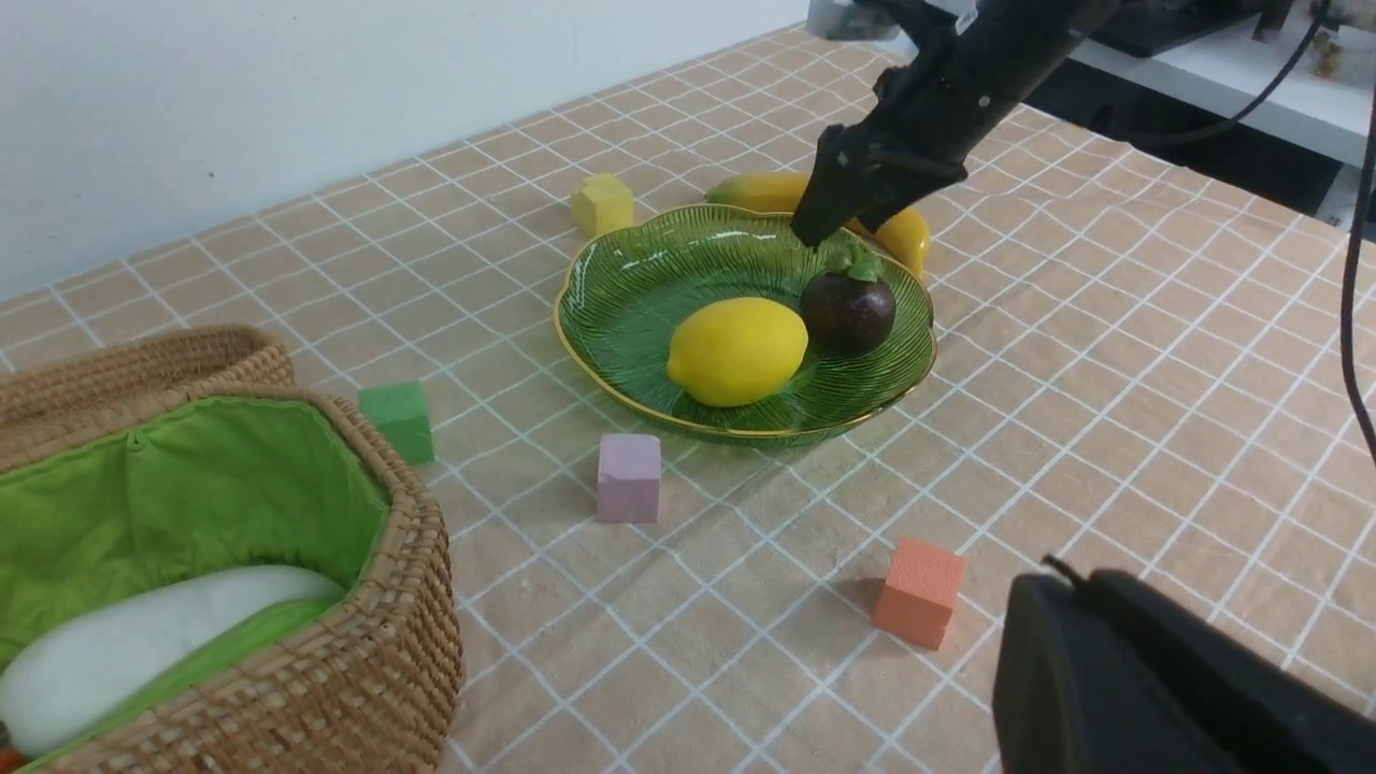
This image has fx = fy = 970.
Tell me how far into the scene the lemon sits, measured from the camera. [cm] 57.5 centimetres.
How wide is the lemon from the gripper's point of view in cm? 8.8 centimetres.
